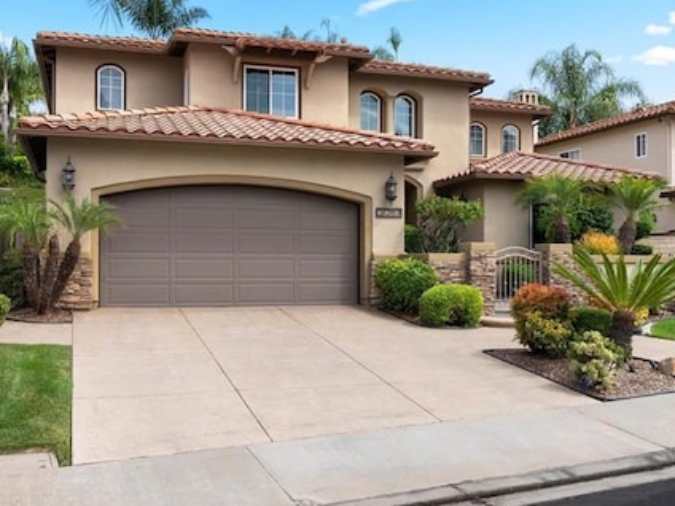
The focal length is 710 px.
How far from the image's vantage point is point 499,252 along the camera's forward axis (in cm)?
1652

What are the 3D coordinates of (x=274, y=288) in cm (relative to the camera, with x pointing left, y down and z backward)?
(140, 80, -1581)

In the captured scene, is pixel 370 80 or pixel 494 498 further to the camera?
pixel 370 80

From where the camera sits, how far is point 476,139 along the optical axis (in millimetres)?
26413

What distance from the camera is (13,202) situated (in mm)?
13387

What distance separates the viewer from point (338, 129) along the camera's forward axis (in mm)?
17146

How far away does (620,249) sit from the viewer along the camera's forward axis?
17.2 m

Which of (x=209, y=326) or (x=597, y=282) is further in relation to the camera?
(x=209, y=326)

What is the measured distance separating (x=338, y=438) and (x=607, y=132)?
1043 inches

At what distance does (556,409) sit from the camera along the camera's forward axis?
8.66m

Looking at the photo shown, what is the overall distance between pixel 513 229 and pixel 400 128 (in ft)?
15.6

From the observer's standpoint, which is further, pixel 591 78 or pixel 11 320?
pixel 591 78

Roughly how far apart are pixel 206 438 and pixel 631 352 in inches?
264

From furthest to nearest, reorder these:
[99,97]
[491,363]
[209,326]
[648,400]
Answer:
1. [99,97]
2. [209,326]
3. [491,363]
4. [648,400]

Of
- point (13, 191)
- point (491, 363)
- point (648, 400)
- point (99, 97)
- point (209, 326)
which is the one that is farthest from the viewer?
point (13, 191)

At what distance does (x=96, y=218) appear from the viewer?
1319 cm

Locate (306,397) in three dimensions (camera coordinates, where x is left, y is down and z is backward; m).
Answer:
(0.39, 1.79, -8.84)

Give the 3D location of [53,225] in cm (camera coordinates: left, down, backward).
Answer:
(565, -55, -1400)

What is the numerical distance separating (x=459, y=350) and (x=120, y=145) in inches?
318

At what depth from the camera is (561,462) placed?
22.4ft

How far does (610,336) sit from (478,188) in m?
11.0

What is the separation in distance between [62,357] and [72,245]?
3.93 metres

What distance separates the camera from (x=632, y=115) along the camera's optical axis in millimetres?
28387
